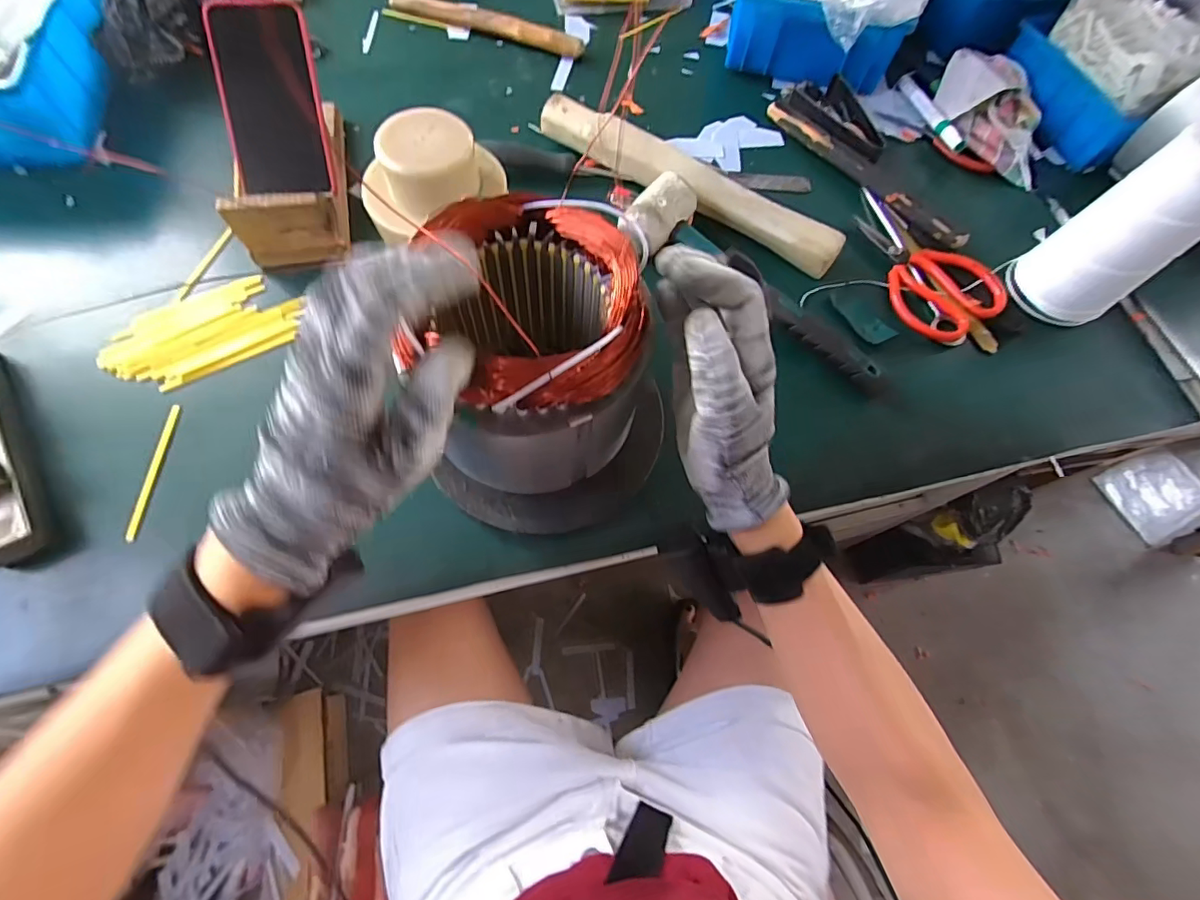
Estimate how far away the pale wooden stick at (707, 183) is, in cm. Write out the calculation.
Edges: (543, 107), (835, 260)
Real size across the line of sight ≈ 33.7 cm
Size in the image = √((835 − 543)² + (260 − 107)²) = 330 px
Focal length ≈ 520 px
Depth = focal length × real size / size in the image = 520 × 33.7 / 330 = 53.1 cm
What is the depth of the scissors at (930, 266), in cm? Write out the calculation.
Edges: (860, 195), (1005, 290)
Real size across the line of sight ≈ 17.3 cm
Size in the image = √((1005 − 860)² + (290 − 195)²) = 173 px
Depth = focal length × real size / size in the image = 520 × 17.3 / 173 = 52.0 cm
